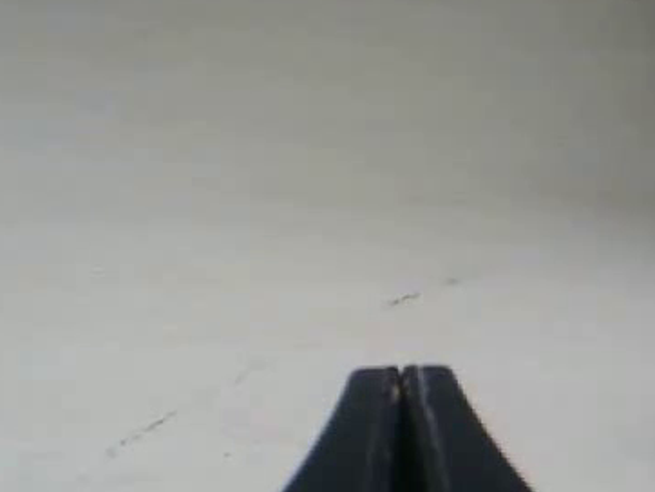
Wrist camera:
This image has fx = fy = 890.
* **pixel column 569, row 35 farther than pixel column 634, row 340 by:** 21.1 centimeters
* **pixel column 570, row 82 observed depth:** 52.3 centimeters
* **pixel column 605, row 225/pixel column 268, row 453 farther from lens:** Pixel column 605, row 225
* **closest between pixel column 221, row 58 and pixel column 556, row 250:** Pixel column 556, row 250
